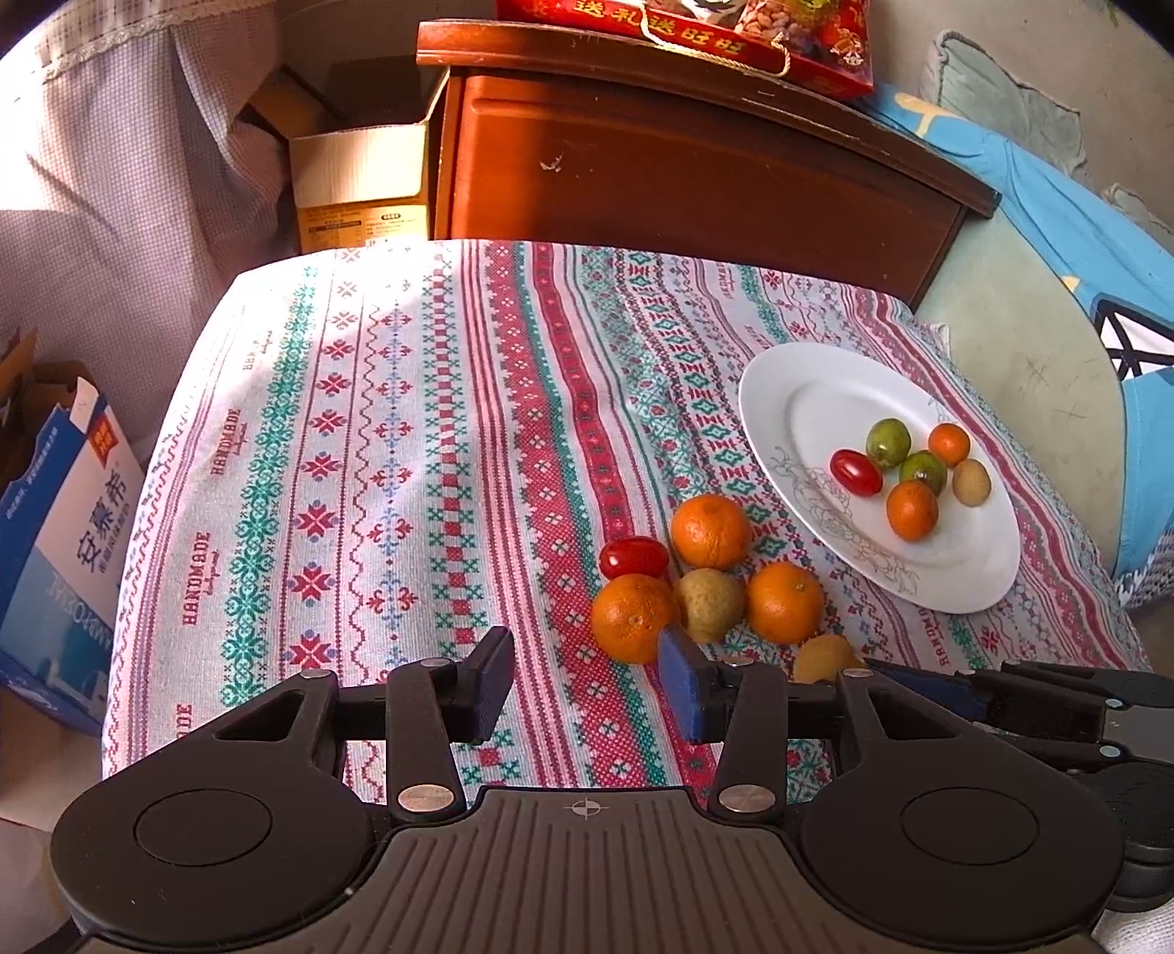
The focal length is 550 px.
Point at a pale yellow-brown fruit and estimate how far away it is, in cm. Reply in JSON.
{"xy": [711, 601], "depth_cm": 18.7}
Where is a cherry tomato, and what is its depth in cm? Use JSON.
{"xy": [633, 555], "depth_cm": 20.2}
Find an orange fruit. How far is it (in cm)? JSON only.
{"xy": [711, 531], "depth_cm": 20.7}
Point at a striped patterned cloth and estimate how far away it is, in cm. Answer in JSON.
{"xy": [405, 445], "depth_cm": 22.9}
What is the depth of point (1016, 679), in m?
0.143
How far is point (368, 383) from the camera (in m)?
0.251
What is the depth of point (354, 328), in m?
0.274
